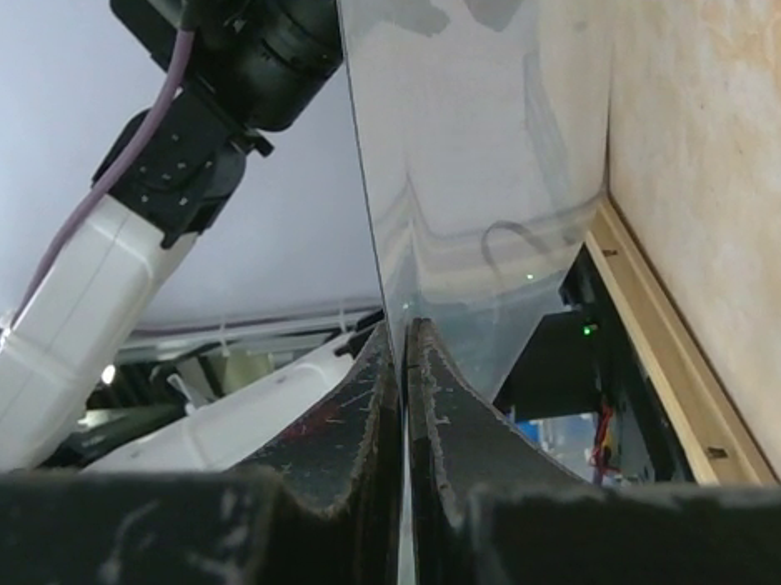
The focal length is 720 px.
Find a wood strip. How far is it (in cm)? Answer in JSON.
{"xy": [718, 444], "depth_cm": 25.7}
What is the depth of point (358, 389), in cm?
10.3
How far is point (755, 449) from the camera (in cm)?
24.1
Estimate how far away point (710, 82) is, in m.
0.239
